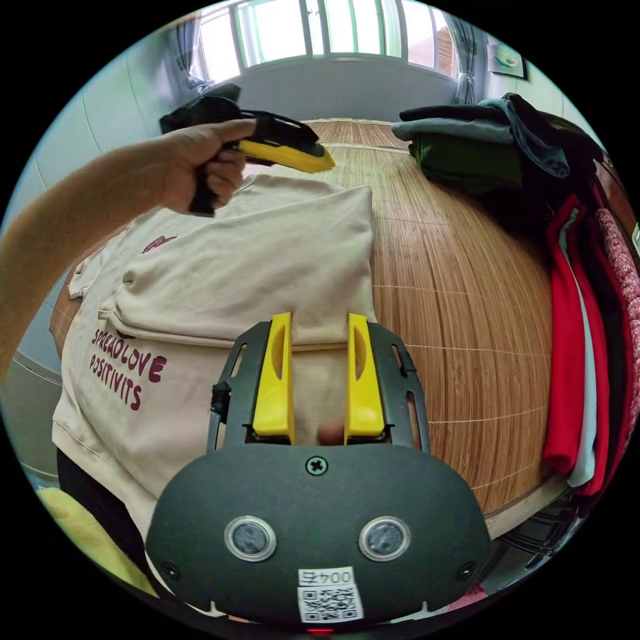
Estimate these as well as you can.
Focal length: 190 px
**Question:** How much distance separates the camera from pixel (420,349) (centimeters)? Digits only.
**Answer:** 14.1

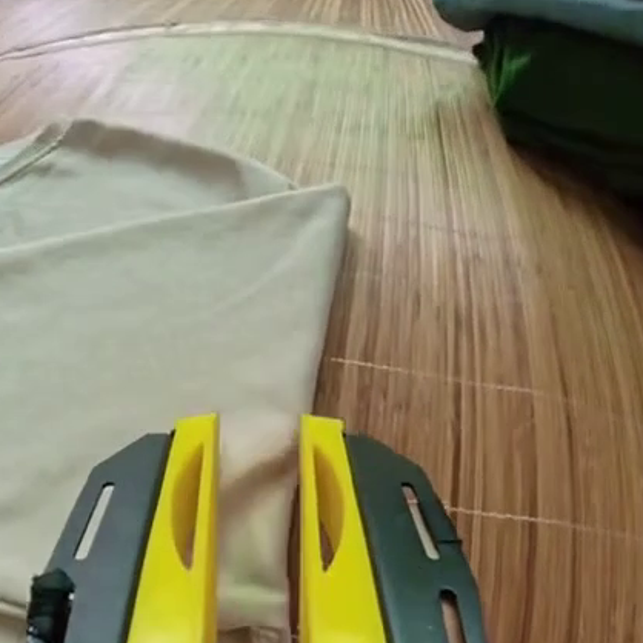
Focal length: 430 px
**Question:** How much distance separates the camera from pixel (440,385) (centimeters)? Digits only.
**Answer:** 19.2

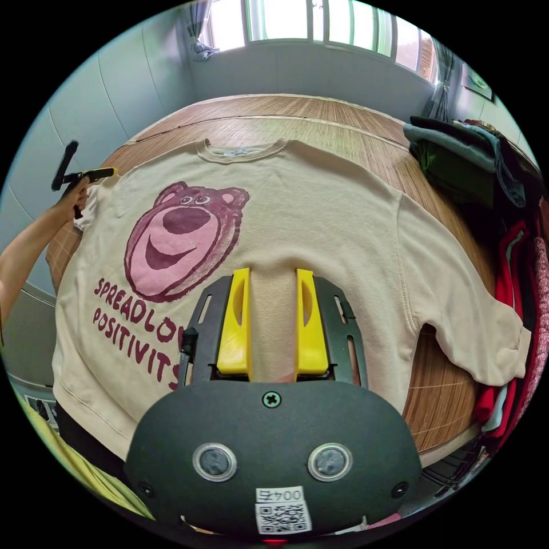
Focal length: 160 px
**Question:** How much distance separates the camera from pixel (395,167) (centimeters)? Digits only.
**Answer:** 23.9

